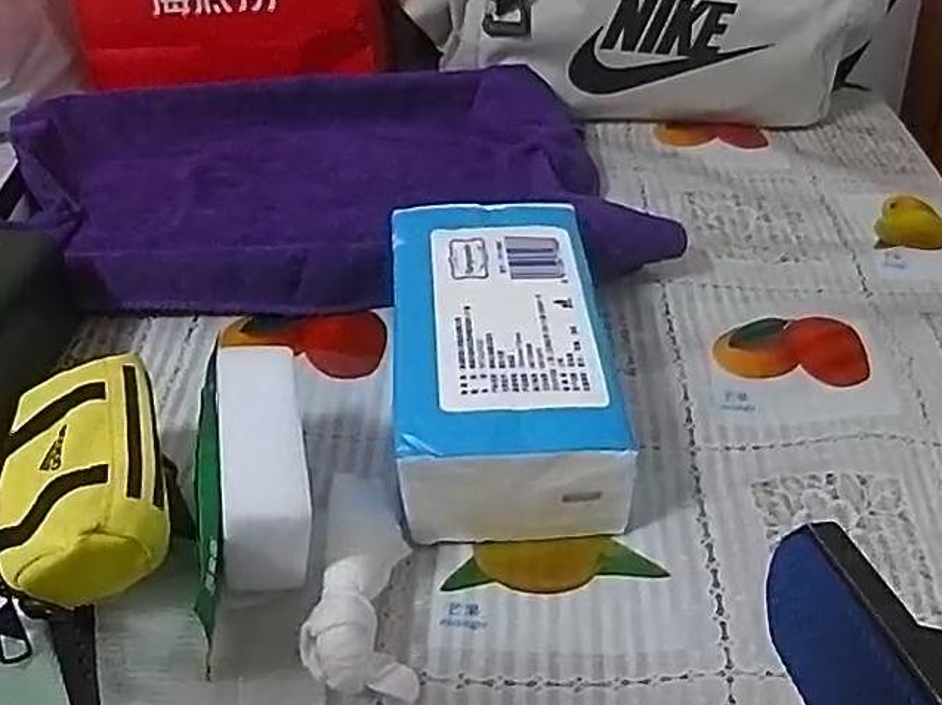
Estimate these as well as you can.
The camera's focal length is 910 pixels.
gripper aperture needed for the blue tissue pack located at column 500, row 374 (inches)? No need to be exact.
About 4 inches

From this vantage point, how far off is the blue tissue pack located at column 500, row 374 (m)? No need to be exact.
About 0.35 meters

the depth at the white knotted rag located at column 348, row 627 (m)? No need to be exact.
About 0.30 meters

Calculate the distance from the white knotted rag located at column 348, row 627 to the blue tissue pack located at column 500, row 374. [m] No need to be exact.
About 0.11 meters

